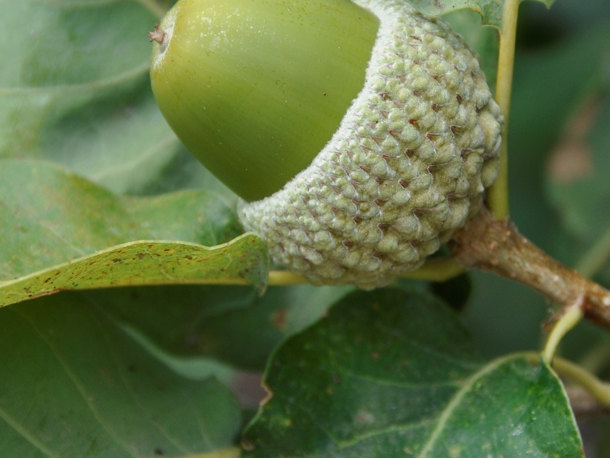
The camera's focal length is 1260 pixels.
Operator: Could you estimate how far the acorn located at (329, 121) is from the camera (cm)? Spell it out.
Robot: Nine centimetres
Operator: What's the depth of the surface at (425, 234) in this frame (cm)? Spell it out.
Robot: Ten centimetres
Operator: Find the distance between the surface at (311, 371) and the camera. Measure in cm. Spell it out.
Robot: Ten centimetres
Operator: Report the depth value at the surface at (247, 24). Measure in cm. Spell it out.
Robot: Nine centimetres
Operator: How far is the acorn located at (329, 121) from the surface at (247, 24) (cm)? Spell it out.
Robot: One centimetre
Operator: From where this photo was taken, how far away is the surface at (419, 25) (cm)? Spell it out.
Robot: Ten centimetres
